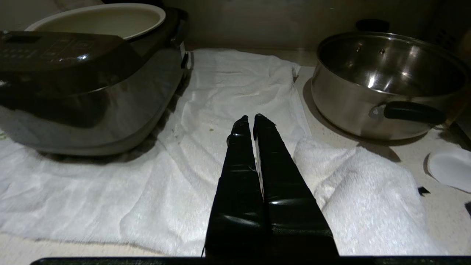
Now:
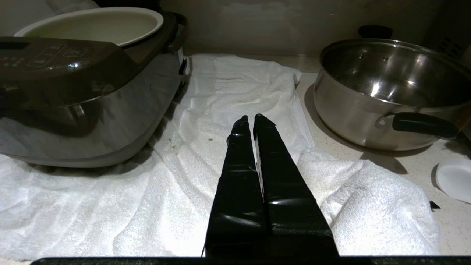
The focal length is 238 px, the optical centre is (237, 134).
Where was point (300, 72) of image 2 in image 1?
[299, 65]
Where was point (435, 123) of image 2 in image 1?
[424, 111]
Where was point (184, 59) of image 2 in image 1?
[186, 53]
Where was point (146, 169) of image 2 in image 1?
[150, 157]
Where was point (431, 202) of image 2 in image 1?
[421, 187]
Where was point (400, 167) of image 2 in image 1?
[394, 155]
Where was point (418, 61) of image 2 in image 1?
[411, 53]
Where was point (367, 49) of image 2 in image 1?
[363, 42]
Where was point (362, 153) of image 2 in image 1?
[357, 142]
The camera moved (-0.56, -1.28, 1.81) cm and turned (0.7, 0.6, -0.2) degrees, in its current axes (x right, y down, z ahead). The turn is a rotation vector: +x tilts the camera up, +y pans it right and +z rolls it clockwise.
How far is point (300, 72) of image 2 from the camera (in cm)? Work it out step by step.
Same point in image 1: (299, 65)
Lens distortion: small
With the camera's turn undone = (299, 65) rotated by (-0.7, -0.6, 0.2) degrees = (296, 69)
Disparity in x = 296 - 300 = -4 px, too small to triangulate
Estimated depth ≈ 58.9 cm
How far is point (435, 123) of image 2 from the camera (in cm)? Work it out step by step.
Same point in image 1: (424, 111)
Lens distortion: small
With the camera's turn undone = (424, 111) rotated by (-0.7, -0.6, 0.2) degrees = (420, 115)
Disparity in x = 420 - 435 = -15 px
Pixels from centre = 420 - 237 = 183 px
Depth = (focal length × move right - pixels from centre × move ahead) / disparity = (238 × (-0.56) - 183 × 1.81) / (-15) = (-133.28 - 331.23) / (-15) = -464.51 / (-15) = 31.0 cm
